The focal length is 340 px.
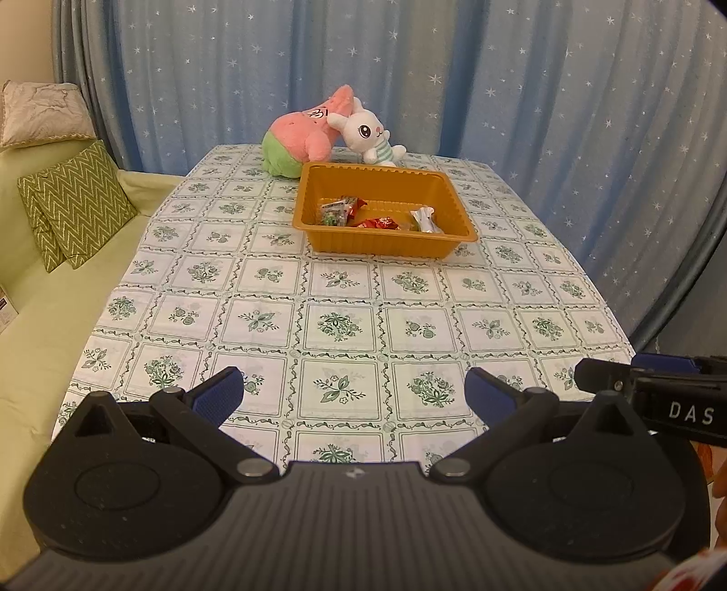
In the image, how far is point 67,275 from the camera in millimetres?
869

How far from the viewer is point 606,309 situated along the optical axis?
47.9 centimetres

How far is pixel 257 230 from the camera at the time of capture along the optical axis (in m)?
0.550

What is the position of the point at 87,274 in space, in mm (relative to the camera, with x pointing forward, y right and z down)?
(890, -908, -45)

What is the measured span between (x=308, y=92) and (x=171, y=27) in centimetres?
60.2

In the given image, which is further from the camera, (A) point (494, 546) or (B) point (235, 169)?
(B) point (235, 169)

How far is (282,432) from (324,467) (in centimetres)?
27.7

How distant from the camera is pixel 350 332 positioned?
0.413m

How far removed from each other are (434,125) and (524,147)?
32.3 cm

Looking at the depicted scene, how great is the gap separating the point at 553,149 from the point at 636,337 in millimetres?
938

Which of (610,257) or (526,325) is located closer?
(526,325)

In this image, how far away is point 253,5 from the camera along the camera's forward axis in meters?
0.726

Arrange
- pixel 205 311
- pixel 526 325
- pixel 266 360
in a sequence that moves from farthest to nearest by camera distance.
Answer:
pixel 526 325 > pixel 205 311 > pixel 266 360

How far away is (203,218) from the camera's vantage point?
0.561m

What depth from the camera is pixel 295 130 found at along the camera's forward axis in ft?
2.076

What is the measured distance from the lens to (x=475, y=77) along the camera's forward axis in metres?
0.798

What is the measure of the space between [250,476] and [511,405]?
79 millimetres

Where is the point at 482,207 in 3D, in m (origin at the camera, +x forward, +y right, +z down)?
(0.686, 0.277, -0.174)

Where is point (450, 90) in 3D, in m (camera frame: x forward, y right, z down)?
(0.844, 0.280, -0.577)

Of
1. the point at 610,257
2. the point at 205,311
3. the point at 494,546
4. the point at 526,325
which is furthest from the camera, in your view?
the point at 610,257

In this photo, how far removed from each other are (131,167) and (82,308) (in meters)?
0.739

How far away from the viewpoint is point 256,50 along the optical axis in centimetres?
83.2
